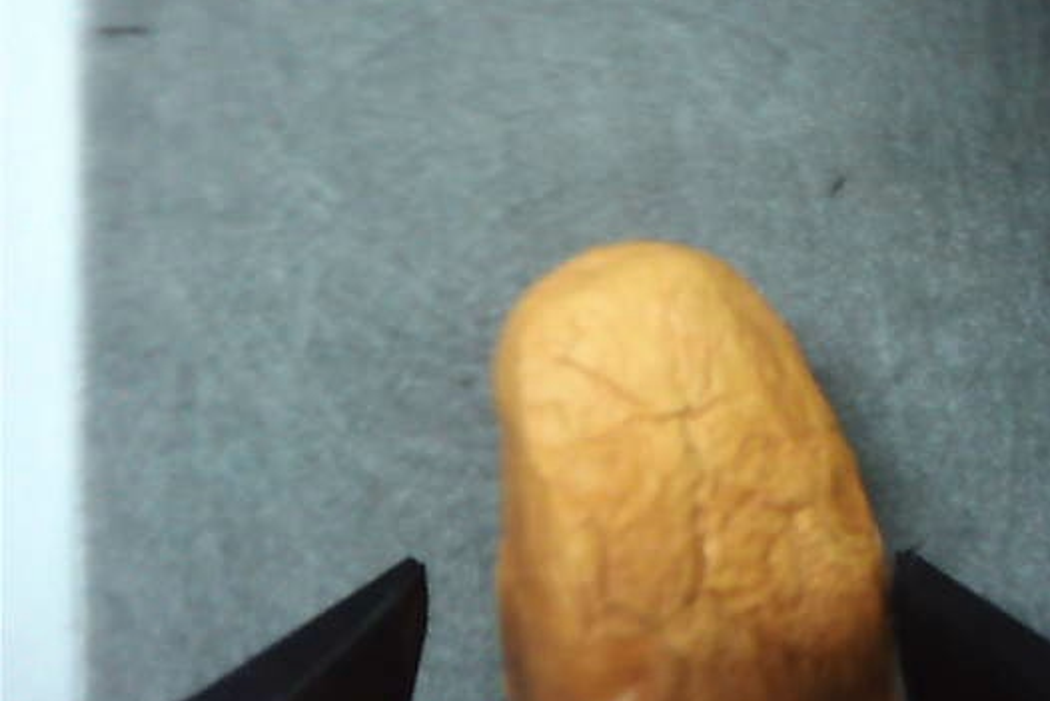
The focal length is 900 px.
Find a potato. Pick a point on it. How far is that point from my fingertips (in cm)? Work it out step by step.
Where the fingertips would meet: pixel (662, 586), depth ≈ 12.3 cm
Potato: pixel (693, 574), depth ≈ 10.8 cm
Ahead = object depth − fingertip depth = 10.8 − 12.3 = -1.5 cm
Right of the fingertips ≈ 0.4 cm
Down from the fingertips ≈ -0.5 cm
Distance = √(ahead² + right² + down²) = √((-1.5)² + 0.4² + (-0.5)²) = 1.6 cm
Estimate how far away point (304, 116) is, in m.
0.17
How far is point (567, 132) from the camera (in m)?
0.18
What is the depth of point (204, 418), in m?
0.16
